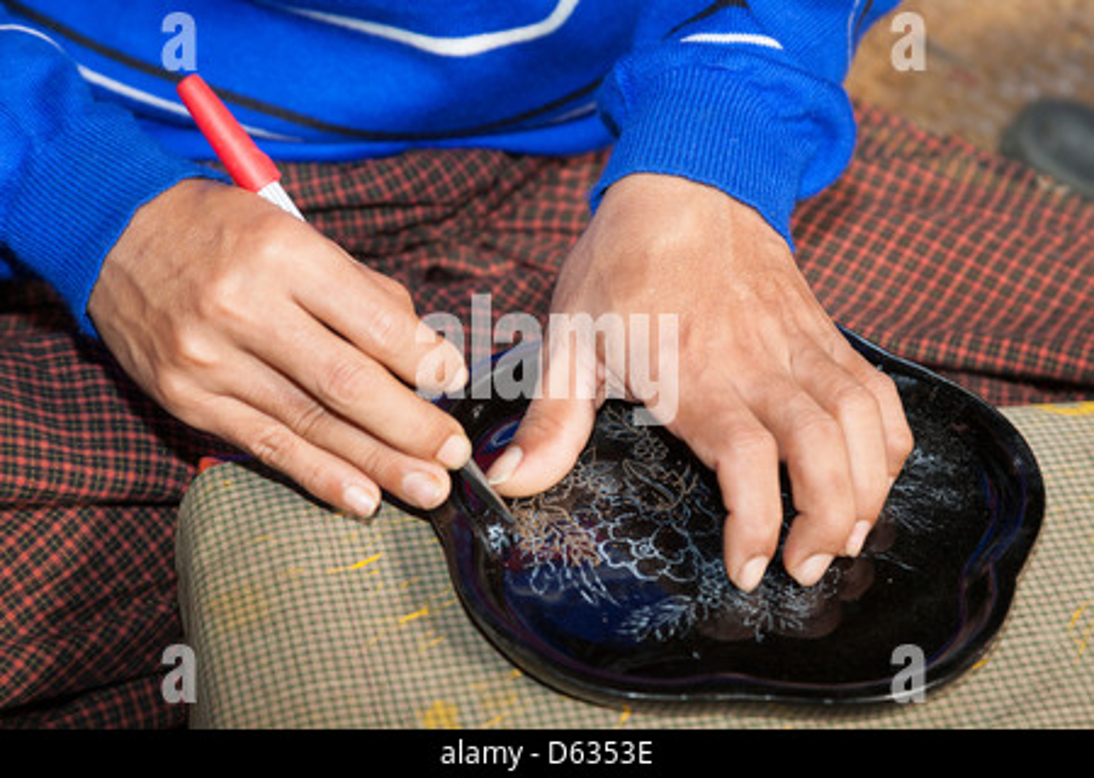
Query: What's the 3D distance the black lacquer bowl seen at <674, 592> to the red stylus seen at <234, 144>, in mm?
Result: 248 mm
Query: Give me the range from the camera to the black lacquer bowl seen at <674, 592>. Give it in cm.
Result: 61.5 cm
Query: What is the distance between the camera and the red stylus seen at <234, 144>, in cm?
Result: 64.6 cm
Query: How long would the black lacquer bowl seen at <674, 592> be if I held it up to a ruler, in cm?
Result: 22.0 cm
